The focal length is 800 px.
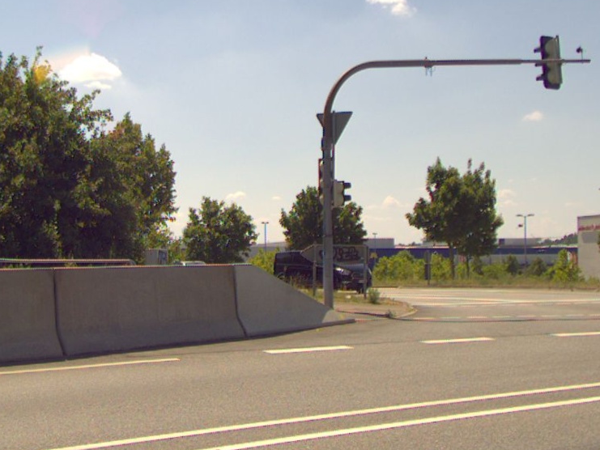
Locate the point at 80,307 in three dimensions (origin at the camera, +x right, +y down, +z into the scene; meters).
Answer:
(-3.05, 1.10, 10.74)

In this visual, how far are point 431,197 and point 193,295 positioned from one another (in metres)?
45.3

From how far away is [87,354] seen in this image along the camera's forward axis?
9.56 m

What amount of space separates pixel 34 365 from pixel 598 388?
5.98 metres

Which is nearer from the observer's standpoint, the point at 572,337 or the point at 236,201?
the point at 572,337

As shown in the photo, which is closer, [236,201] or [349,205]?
[349,205]

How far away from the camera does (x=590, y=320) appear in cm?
1597

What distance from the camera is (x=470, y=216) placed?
5722 cm

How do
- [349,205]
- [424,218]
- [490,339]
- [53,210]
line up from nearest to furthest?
[490,339] < [53,210] < [424,218] < [349,205]

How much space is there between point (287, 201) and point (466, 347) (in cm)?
5644

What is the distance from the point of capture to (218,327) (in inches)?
496

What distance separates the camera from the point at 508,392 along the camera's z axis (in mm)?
8393

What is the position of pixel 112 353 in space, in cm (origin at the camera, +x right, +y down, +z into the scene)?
(-235, 155, 980)

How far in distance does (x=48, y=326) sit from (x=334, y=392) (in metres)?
4.34

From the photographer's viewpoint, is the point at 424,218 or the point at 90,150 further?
the point at 424,218

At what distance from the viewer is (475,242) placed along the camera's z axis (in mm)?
66508

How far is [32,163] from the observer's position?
708 inches

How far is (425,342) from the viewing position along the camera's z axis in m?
12.0

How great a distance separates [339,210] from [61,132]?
1973 inches

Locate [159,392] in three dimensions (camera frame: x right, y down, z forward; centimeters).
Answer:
(-134, 155, 753)

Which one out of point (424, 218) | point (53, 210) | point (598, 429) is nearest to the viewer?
point (598, 429)

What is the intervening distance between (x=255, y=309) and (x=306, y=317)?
4.72 ft

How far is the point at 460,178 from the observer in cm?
5800
